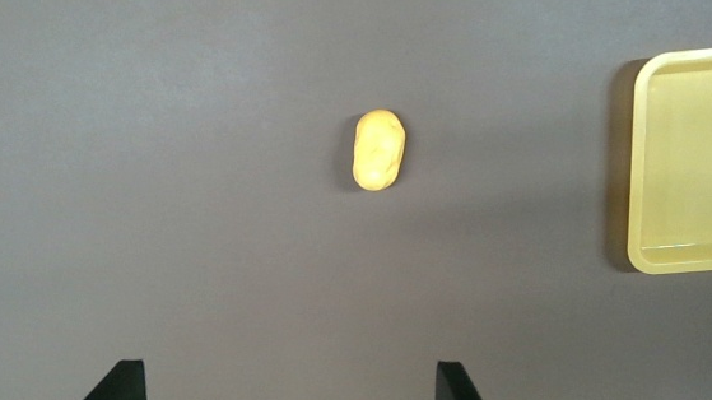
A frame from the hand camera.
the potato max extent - 9 centimeters
